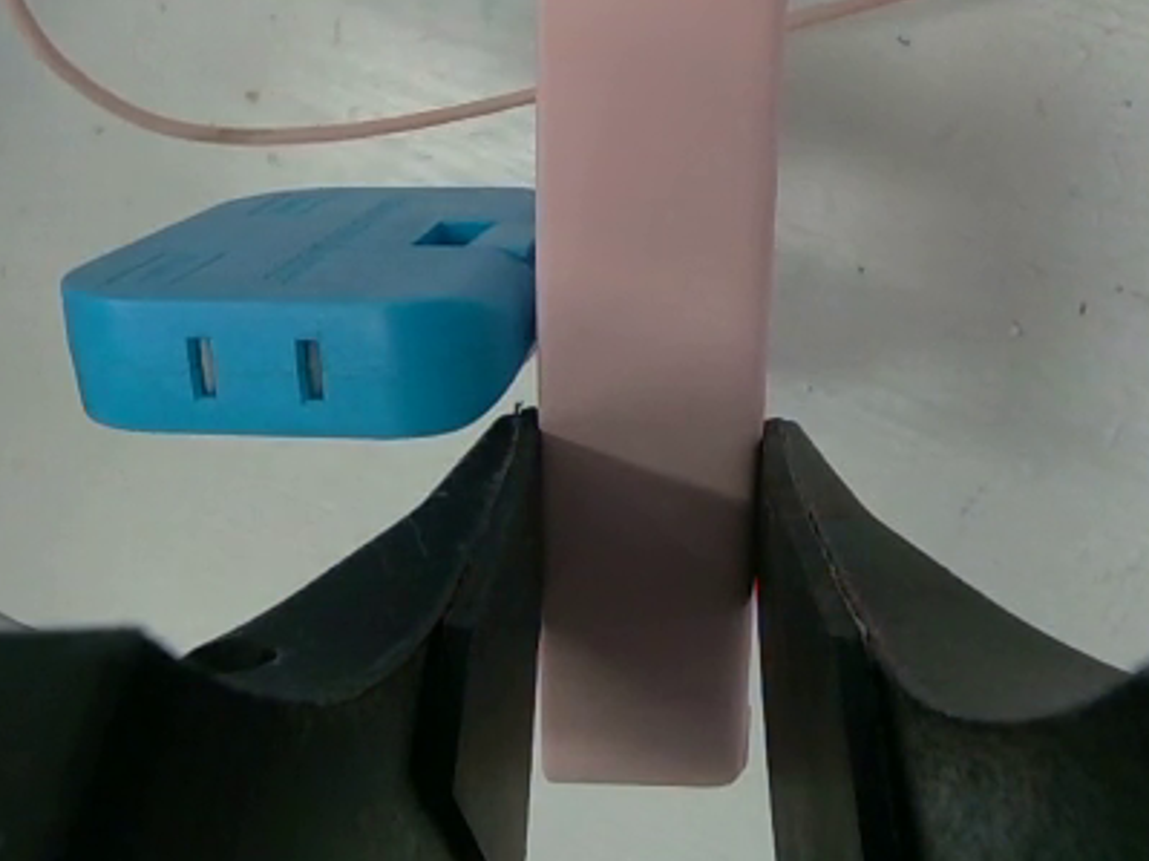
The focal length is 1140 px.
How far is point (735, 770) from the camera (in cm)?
14.7
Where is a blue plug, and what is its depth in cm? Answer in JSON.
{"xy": [298, 312], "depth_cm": 12.4}
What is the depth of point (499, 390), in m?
0.133
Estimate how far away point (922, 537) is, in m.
0.255
